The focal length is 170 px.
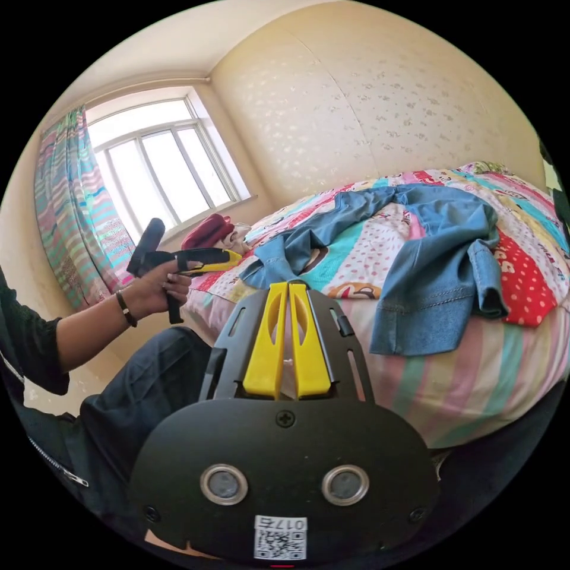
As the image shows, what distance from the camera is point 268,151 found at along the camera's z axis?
1.672 metres

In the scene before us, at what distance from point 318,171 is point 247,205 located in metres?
0.941

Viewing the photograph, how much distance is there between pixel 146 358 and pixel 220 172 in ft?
7.718

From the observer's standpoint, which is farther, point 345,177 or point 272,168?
point 272,168

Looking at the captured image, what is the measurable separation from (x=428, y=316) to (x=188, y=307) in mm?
656

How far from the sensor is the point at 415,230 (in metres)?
0.295

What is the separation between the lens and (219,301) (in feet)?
1.284

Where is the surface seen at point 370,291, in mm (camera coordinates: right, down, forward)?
(99, 0, 181)

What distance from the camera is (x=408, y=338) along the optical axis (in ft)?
0.424

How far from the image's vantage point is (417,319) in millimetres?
131

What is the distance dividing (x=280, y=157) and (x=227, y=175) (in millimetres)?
730

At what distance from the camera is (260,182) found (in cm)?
198.6

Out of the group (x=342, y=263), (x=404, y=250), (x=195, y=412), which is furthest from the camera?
(x=342, y=263)

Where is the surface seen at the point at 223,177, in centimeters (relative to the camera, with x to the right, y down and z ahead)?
(-83.0, -150.4, 180.7)

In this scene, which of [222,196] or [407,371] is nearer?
[407,371]

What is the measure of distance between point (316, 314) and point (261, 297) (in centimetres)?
3.6

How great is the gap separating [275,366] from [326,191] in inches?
79.73

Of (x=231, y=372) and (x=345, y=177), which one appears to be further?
(x=345, y=177)

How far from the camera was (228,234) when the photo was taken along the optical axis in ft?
2.139

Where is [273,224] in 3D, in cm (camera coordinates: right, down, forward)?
(-8.5, -43.6, 103.6)

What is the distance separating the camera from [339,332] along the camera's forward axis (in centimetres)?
8.1

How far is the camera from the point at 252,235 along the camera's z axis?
3.340ft

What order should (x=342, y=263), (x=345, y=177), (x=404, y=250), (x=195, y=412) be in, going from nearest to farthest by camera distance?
(x=195, y=412)
(x=404, y=250)
(x=342, y=263)
(x=345, y=177)
